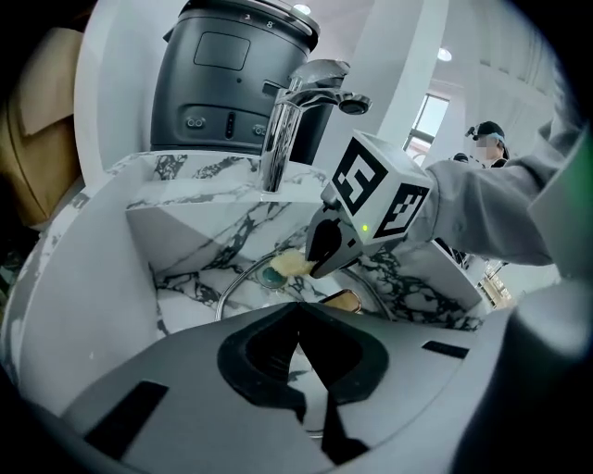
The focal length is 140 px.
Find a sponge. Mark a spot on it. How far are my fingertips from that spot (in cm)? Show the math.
Where the fingertips would meet: at (305, 299), depth ≈ 11.0 cm
Sponge: at (289, 264), depth ≈ 22.8 cm
Forward = object depth − fingertip depth = 22.8 − 11.0 = 11.8 cm
Right of the fingertips ≈ -1.8 cm
Down from the fingertips ≈ -0.5 cm
Straight-line distance = √(forward² + right² + down²) = √(11.8² + (-1.8)² + (-0.5)²) = 11.9 cm
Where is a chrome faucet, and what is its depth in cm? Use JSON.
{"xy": [274, 163], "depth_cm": 19.5}
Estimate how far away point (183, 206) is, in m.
0.140
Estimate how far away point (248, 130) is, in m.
0.444
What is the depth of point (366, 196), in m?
0.105
